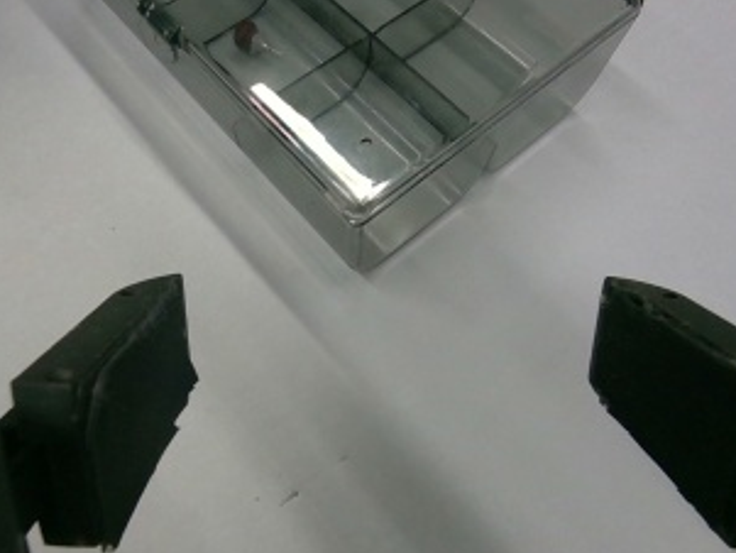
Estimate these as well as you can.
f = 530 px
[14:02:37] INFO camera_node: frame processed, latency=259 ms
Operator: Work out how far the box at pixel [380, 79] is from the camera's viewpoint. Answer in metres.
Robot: 0.208 meters
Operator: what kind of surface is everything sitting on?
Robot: it's a plain, smooth white or light grey surface.
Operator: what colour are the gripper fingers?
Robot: black
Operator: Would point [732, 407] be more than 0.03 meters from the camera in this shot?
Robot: yes
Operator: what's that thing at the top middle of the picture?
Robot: it's a clear plastic container with divided compartments.
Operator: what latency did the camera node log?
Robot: the camera node logged a latency of 259 ms.
